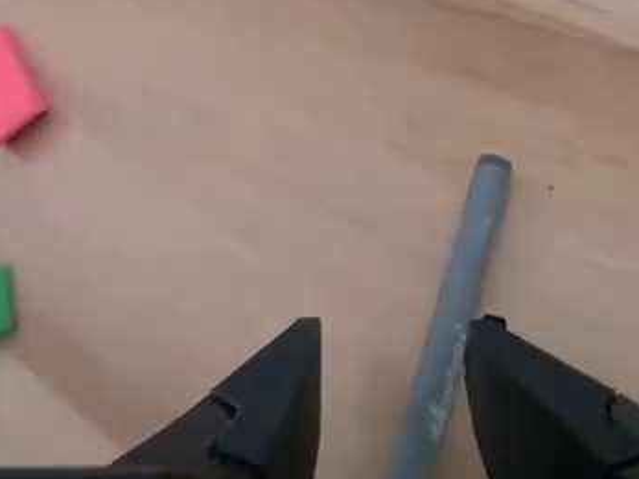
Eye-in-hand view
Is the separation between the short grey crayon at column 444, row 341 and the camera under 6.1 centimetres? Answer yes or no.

no

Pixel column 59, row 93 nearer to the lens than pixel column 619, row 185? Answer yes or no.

no

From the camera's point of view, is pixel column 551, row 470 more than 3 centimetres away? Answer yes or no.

yes

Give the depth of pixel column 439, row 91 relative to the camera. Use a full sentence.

Relative to the camera, pixel column 439, row 91 sits at a depth of 15 centimetres.

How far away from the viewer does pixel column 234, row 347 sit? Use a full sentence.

From the lens, pixel column 234, row 347 is about 14 centimetres away.

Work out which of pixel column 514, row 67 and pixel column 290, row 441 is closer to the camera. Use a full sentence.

Of pixel column 514, row 67 and pixel column 290, row 441, the one in front from the camera's view is pixel column 290, row 441.

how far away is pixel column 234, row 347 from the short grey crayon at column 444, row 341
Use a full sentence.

The direct distance between the short grey crayon at column 444, row 341 and pixel column 234, row 347 works out to 5 centimetres.

